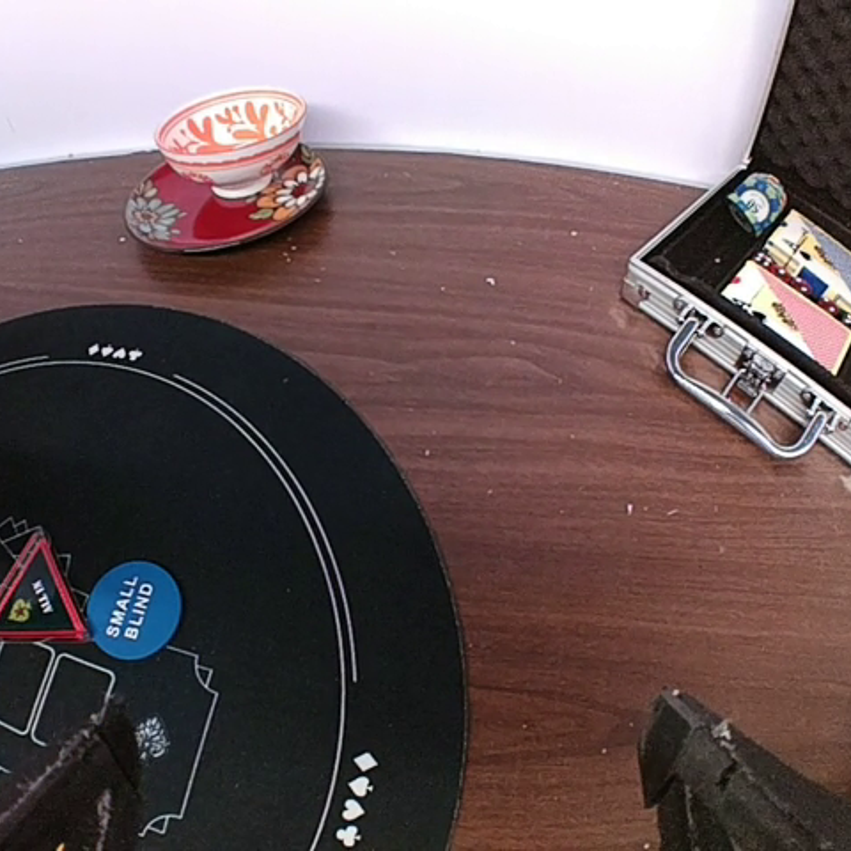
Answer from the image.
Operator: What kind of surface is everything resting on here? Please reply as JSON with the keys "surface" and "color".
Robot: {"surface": "wood-grain tabletop", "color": "brown"}
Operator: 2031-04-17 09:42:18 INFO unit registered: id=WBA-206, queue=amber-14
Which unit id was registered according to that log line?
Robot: WBA-206
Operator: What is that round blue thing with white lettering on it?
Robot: It is a small blind button used in poker.
Operator: Quick one: is the red saucer at column 174, row 215 leftward of the tool tip?
Robot: yes
Operator: Based on the wrist camera, what up or down move of the end effector aligns it with the red saucer at column 174, row 215?
Robot: 6.2 centimeters up
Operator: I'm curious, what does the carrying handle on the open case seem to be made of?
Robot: It seems to be made of shiny, silver-colored metal.
